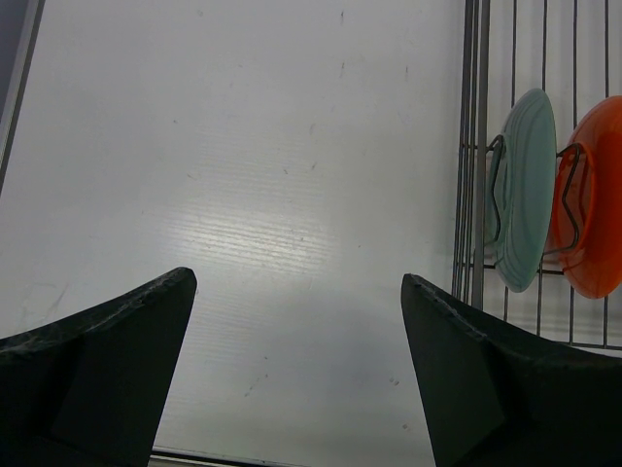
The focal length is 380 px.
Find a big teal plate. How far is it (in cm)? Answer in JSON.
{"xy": [523, 160], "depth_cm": 23.9}
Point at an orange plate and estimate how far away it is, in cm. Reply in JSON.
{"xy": [593, 265], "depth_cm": 25.9}
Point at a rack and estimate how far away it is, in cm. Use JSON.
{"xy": [547, 44], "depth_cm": 37.9}
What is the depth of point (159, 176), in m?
0.36
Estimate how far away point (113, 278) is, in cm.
34.9
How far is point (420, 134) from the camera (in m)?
0.37
